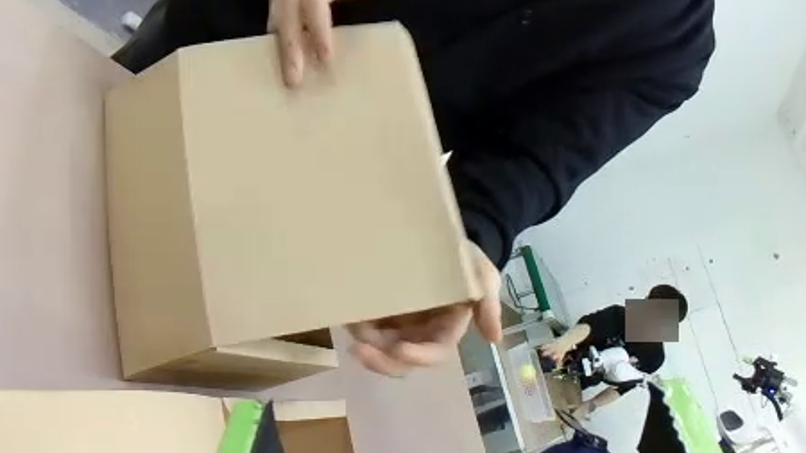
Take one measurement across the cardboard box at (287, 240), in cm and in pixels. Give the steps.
True size ≈ 26.7 cm
Endpoints: (258, 39), (306, 372)
Apparent size = √((306 − 258)² + (372 − 39)²) = 336 px
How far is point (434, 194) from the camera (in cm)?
49.4
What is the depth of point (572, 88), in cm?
69.3
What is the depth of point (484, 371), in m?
2.238
